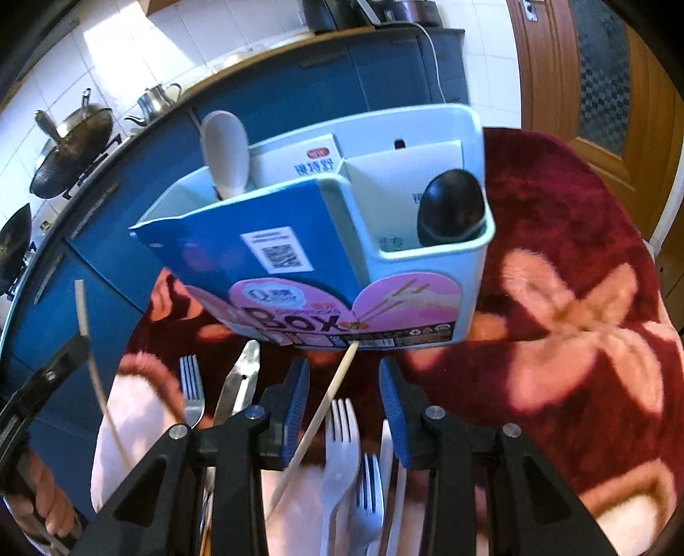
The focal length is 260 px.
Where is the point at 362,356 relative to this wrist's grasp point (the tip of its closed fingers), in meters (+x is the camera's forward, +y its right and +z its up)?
(0.027, 0.011, 0.001)

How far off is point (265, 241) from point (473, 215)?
7.5cm

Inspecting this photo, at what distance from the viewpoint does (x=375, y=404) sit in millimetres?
136

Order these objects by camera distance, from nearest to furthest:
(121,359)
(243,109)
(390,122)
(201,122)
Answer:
(390,122), (121,359), (201,122), (243,109)

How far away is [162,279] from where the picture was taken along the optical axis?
293 mm

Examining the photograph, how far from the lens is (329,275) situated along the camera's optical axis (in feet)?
0.325

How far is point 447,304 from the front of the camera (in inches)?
4.47

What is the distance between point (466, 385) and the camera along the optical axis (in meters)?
0.125

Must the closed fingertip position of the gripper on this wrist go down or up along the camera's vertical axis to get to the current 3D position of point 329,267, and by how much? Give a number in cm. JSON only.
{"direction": "up", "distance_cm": 4.7}

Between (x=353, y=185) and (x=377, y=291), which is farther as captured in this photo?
(x=353, y=185)

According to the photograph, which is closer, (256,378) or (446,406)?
(446,406)

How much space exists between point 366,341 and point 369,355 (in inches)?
0.52

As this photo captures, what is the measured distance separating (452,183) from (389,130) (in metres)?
0.055

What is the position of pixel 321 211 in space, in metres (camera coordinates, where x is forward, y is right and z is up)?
(0.074, -0.006, 0.025)

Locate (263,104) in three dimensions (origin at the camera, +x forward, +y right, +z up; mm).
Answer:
(465, -183, 445)

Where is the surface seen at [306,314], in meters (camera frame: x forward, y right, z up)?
(0.125, -0.017, -0.008)

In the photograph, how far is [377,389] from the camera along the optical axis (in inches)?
5.54

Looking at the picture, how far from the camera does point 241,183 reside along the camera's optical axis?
134 millimetres

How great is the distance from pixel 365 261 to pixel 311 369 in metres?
0.094

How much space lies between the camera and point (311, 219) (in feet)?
0.251

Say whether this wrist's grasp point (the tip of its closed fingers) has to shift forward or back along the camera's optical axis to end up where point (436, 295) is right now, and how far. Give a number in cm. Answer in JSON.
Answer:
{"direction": "back", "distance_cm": 2.2}

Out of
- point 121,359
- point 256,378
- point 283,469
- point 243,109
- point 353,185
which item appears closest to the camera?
point 283,469

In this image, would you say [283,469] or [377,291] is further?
[377,291]

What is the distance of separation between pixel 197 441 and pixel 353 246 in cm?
8.4

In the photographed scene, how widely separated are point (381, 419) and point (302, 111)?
684mm

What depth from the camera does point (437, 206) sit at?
0.080m

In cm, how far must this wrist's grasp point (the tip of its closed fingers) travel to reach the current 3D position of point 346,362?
1.0
